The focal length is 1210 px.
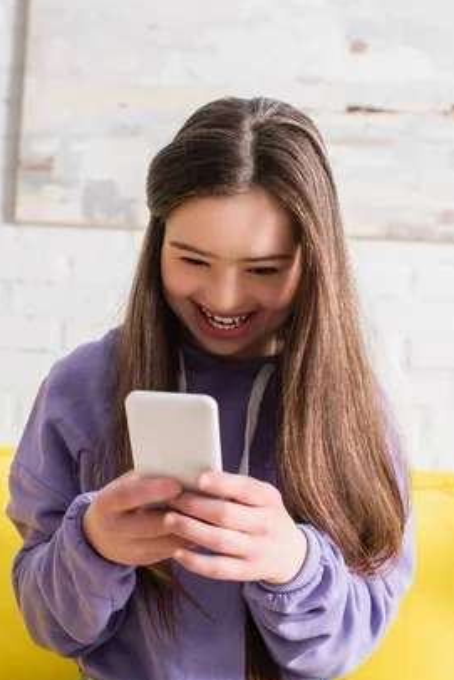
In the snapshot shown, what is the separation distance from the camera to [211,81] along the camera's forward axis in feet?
7.86

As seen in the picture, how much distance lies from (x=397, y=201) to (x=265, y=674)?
1340 mm

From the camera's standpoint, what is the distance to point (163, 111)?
7.89 feet

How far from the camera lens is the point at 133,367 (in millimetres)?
1306

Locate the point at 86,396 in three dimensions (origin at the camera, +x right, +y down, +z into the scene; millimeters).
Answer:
(-158, 63, 1355)

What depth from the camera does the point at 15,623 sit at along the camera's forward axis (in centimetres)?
160

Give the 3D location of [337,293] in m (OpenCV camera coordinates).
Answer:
(0.12, -0.05, 1.26)

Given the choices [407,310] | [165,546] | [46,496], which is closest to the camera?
[165,546]

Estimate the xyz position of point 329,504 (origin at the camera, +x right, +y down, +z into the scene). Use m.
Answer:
(0.11, 0.17, 1.25)

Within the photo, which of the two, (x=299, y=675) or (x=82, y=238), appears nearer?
(x=299, y=675)

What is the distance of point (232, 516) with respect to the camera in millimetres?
1038

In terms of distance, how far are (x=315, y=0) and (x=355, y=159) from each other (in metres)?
0.32

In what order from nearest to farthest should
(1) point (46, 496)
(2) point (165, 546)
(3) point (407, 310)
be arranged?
(2) point (165, 546), (1) point (46, 496), (3) point (407, 310)

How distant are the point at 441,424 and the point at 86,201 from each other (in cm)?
83

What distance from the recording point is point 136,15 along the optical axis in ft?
7.88

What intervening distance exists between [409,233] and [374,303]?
0.15m

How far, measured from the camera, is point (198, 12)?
7.86 ft

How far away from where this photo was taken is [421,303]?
239 centimetres

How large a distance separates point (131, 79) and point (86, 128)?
13cm

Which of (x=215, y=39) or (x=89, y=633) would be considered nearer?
(x=89, y=633)

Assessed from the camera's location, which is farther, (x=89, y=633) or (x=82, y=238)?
(x=82, y=238)

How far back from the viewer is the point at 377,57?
239cm

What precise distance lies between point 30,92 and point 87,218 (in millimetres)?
278
